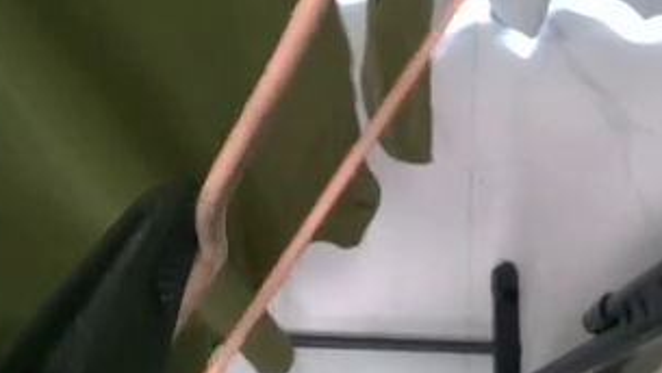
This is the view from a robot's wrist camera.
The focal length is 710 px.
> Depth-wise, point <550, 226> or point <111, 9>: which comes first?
Going with point <111, 9>.
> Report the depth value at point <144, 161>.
About 33.2 centimeters from the camera.
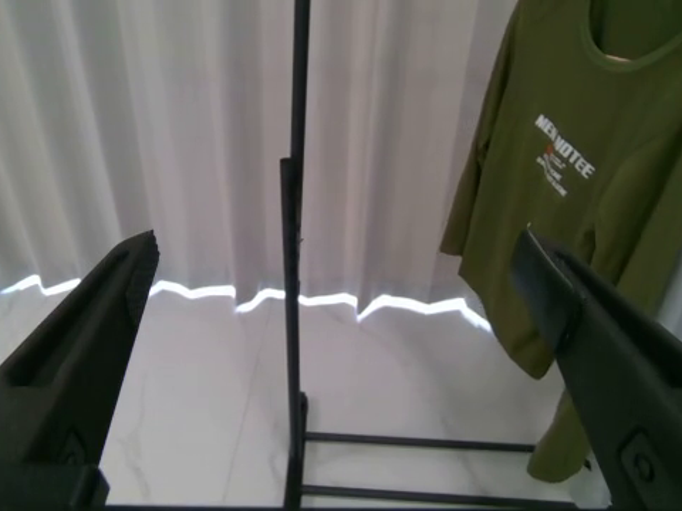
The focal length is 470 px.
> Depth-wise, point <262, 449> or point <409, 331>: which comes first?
Going with point <262, 449>.
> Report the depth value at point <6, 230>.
About 145.1 centimeters from the camera.
